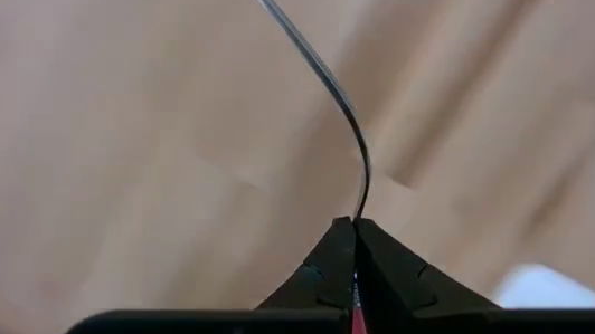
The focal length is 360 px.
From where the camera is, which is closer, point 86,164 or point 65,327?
point 86,164

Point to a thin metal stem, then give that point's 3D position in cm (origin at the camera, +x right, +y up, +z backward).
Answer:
[332,86], at (2.1, 4.7, -21.3)

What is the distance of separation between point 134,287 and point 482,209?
0.23m

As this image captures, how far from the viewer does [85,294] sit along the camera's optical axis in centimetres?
23.0

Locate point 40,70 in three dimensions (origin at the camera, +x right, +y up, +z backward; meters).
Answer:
(-0.136, 0.051, -0.202)

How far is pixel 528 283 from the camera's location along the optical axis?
0.25 metres

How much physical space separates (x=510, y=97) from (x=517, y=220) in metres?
0.09

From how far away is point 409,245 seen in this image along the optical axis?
238 millimetres

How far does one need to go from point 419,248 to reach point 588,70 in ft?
0.52

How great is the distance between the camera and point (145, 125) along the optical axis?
21.1 centimetres

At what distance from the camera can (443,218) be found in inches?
9.26

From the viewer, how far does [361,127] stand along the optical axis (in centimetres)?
21.9

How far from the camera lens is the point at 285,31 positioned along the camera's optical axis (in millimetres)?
205

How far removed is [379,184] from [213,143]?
10.5 cm

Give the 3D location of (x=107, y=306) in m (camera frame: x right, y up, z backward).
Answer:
(-0.118, -0.088, -0.233)

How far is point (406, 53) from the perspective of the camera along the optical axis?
21.1 centimetres

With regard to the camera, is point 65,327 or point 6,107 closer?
point 6,107
